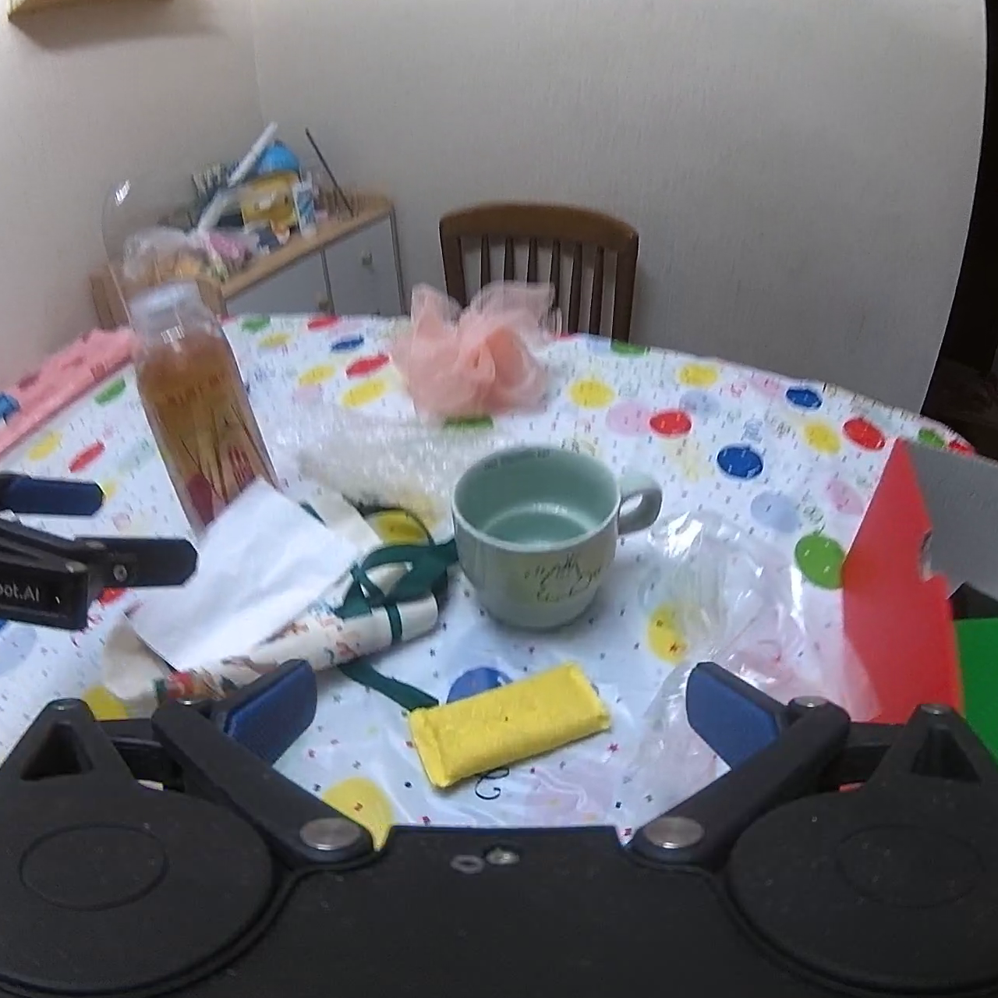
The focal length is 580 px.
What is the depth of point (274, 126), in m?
1.004
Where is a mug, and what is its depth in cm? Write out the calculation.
Position in the image: (540, 518)
Edges: (479, 599), (590, 457)
Size in the image = √((590 − 479)² + (599 − 457)²) = 180 px
Real size ≈ 9.8 cm
Depth = focal length × real size ÷ size in the image = 580 × 9.8 ÷ 180 = 31.6 cm
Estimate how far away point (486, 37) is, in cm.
85.6
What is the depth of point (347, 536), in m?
0.344
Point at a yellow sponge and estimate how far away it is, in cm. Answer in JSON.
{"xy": [553, 708], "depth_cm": 26.8}
